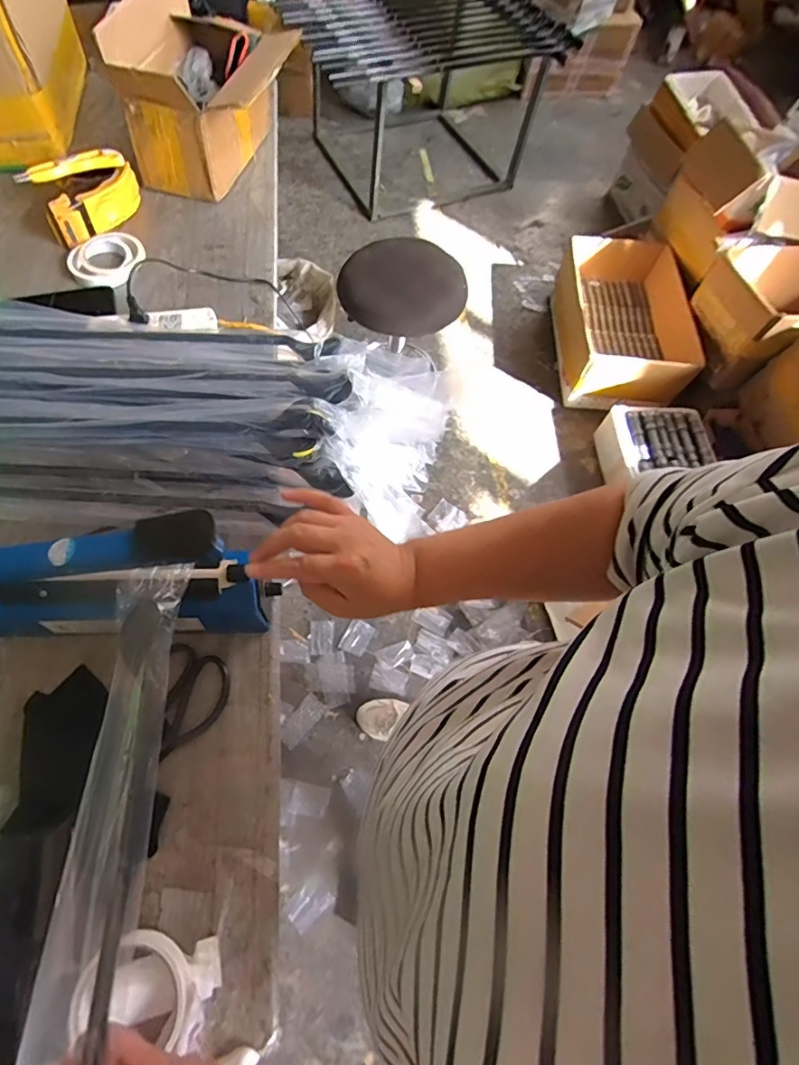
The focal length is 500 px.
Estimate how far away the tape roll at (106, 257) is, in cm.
76.1
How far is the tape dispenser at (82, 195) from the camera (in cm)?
78.5
